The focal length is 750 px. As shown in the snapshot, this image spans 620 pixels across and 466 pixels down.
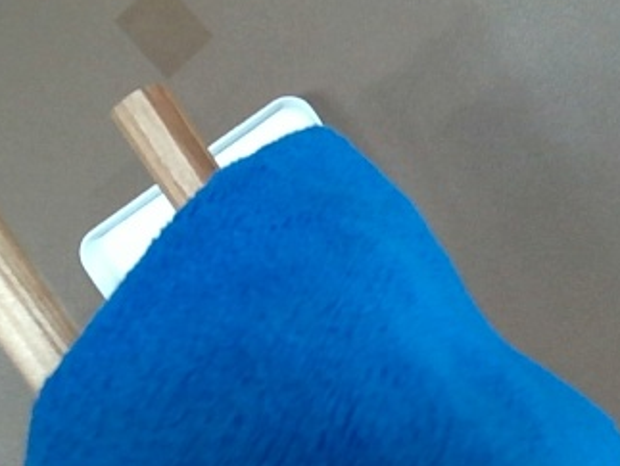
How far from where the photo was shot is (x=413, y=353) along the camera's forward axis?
120mm

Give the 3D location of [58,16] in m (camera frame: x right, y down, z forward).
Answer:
(-0.094, -0.081, 0.296)

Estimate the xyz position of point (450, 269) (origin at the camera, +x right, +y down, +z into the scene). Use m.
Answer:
(0.027, 0.007, 0.144)

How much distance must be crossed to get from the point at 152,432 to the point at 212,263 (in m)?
0.03

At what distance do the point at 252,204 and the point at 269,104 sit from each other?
0.15 metres

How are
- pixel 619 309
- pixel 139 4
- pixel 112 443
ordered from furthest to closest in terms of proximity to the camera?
pixel 139 4
pixel 619 309
pixel 112 443

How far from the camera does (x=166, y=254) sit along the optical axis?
0.14 metres

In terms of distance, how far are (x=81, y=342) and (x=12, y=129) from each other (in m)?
0.19

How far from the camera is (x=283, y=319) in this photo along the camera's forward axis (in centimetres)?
12.5

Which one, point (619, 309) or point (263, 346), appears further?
point (619, 309)

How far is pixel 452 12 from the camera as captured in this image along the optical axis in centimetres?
27.7

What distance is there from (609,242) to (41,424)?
0.711 ft

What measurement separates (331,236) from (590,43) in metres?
0.18

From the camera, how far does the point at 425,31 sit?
10.98 inches

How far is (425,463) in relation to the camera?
110 mm

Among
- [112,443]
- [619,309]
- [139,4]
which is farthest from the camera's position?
[139,4]

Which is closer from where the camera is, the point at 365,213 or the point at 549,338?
the point at 365,213

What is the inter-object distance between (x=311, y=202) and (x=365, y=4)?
6.42 inches

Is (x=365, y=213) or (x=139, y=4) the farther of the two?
(x=139, y=4)

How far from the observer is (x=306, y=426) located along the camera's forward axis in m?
0.12

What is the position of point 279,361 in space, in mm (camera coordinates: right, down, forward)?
(-5, 21, 122)

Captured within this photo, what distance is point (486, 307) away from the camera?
278mm

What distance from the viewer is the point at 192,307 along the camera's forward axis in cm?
12.9
